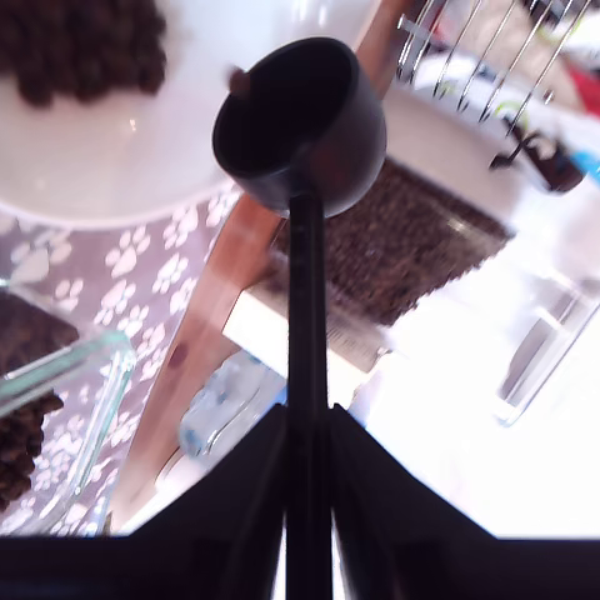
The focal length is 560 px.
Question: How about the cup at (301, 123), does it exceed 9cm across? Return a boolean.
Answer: false

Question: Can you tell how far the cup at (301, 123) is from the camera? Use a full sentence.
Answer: The camera sees the cup at (301, 123) at a depth of 171mm.

